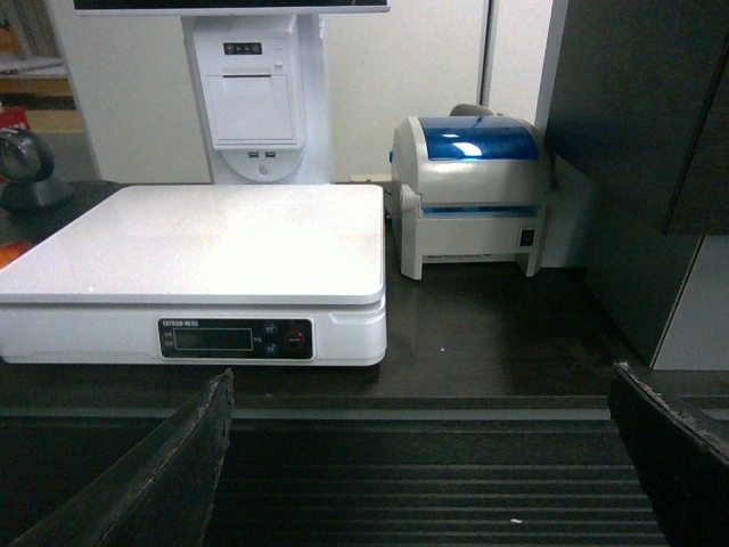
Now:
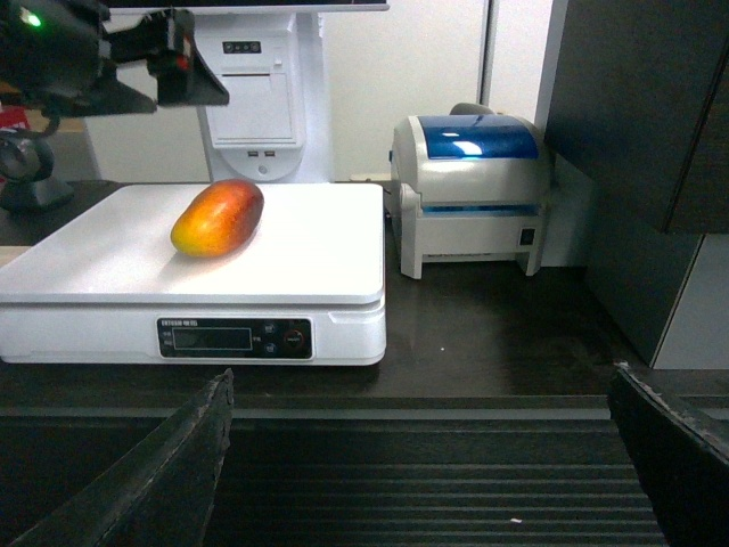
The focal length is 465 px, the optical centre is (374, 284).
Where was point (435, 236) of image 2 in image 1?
[436, 237]
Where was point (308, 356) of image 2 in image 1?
[308, 356]
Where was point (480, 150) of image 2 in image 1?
[480, 152]
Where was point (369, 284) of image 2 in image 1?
[370, 285]
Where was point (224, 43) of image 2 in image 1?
[225, 45]
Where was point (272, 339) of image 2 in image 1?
[273, 339]
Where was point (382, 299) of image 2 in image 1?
[382, 299]
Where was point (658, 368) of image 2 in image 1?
[658, 369]
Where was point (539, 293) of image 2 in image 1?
[539, 294]
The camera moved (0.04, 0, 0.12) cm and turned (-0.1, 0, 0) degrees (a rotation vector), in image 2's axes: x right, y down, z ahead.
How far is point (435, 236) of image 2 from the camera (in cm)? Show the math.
In image 1: (436, 237)
Lens distortion: small
Corrected for the turn = (436, 237) rotated by (0.1, 0, 0) degrees = (436, 236)
Parallax in x = 436 - 435 = 1 px, too small to triangulate
Estimated depth ≈ 53.9 cm
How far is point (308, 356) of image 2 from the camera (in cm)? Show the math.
In image 1: (308, 356)
Lens distortion: small
Corrected for the turn = (308, 356) rotated by (0.1, 0, 0) degrees = (308, 355)
Parallax in y = 355 - 356 = -1 px, too small to triangulate
Estimated depth ≈ 39.3 cm
